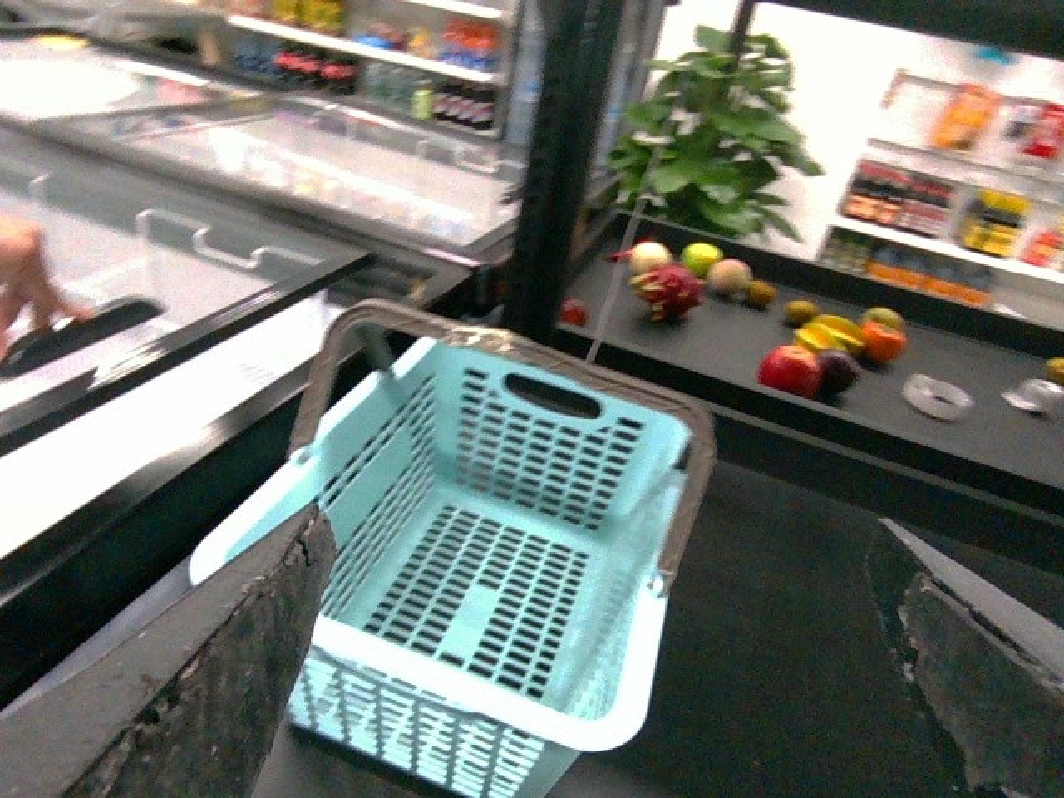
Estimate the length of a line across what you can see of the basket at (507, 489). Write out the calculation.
Actual size ≈ 31.4 cm
Opposite edges: (376, 756), (525, 342)
Size in pixels = √((525 − 376)² + (756 − 342)²) = 440 px
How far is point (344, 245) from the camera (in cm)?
98.7
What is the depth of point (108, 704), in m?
0.06
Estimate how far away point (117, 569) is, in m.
0.48
